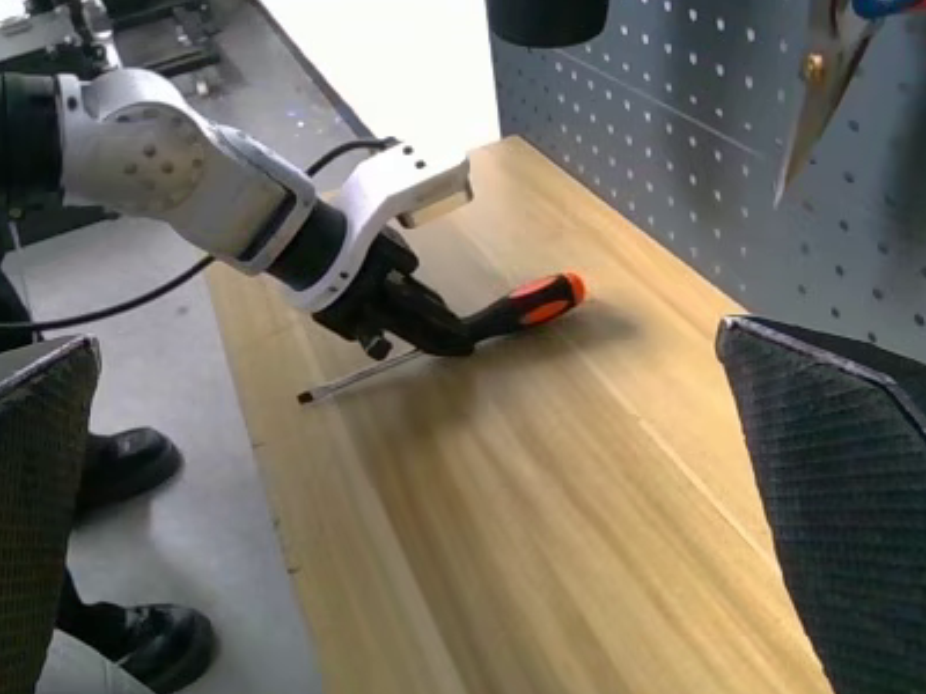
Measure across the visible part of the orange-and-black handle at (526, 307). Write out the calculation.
Real size ≈ 7.1 cm
Endpoints: (469, 330), (583, 285)
Size in the image = √((583 - 469)² + (330 - 285)²) = 123 px
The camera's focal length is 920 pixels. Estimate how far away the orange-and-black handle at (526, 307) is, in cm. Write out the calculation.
Depth = focal length · real size / size in the image = 920 · 7.1 / 123 = 53.1 cm
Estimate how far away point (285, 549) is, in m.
0.421
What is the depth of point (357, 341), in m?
0.549
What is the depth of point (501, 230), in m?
0.632
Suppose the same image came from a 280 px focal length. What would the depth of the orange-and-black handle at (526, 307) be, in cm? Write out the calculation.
Depth = focal length · real size / size in the image = 280 · 7.1 / 123 = 16.2 cm
